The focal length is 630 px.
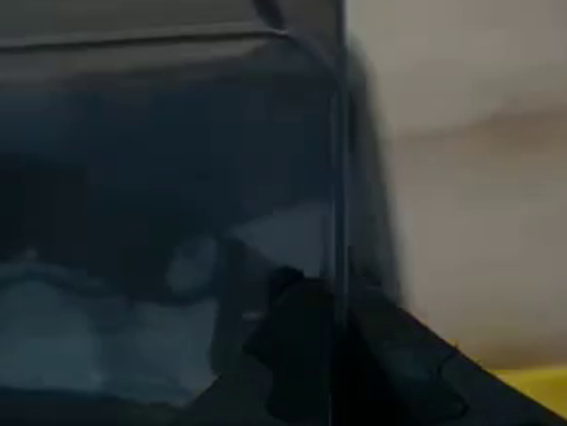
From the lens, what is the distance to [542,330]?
13.90 inches

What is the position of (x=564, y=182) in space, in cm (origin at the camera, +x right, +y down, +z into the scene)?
(15.9, -1.7, 35.4)

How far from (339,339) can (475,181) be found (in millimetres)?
282

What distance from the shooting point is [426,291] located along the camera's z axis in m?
0.344

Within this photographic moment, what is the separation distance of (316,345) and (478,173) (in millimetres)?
293

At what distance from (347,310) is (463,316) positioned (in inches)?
10.87

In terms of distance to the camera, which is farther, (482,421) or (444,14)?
(444,14)

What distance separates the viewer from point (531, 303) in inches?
13.86

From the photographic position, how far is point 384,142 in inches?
13.43

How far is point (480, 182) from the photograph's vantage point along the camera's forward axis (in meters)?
0.348

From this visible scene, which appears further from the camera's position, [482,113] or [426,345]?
[482,113]

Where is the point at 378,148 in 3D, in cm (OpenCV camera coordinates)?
(5.2, -3.5, 34.1)

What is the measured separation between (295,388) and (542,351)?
32.6 centimetres

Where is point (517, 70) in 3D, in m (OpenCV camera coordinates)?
(0.132, -0.080, 0.351)

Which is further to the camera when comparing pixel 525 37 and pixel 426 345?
pixel 525 37

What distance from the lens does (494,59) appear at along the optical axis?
0.349 m

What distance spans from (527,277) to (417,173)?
86mm

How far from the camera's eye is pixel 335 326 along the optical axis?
3.37 inches

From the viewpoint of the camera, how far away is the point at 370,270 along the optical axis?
341 mm

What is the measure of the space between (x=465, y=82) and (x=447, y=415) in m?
0.312

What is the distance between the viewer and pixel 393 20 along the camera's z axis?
1.120ft
